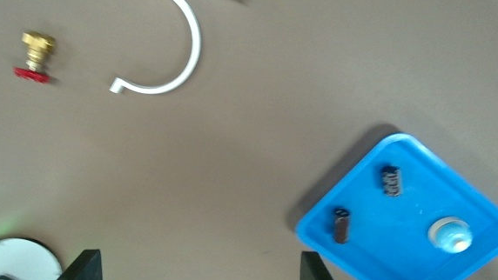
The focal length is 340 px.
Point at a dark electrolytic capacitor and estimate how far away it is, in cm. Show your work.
Pixel: (342, 214)
Edges: (342, 208), (342, 243)
Size in pixels = 243 - 208 = 35 px
True size: about 6.6 cm
Depth = focal length * true size / size in pixels = 340 * 6.6 / 35 = 64.1 cm
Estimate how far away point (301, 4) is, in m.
0.502
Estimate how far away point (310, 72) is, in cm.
53.9
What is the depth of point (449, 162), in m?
0.585
